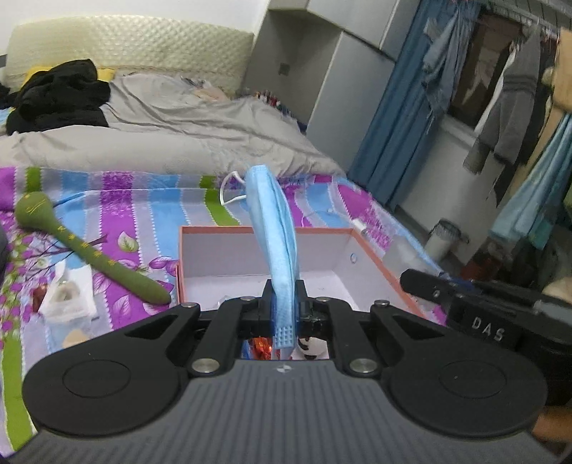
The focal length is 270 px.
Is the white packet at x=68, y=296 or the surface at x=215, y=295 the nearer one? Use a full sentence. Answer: Depth-wise, of the white packet at x=68, y=296 and the surface at x=215, y=295, the nearer is the white packet at x=68, y=296.
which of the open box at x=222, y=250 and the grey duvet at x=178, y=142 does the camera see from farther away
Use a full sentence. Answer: Of the open box at x=222, y=250 and the grey duvet at x=178, y=142, the one sitting further away is the grey duvet.
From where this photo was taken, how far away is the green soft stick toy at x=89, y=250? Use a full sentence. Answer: In camera coordinates, the green soft stick toy at x=89, y=250 has a depth of 385 millimetres.
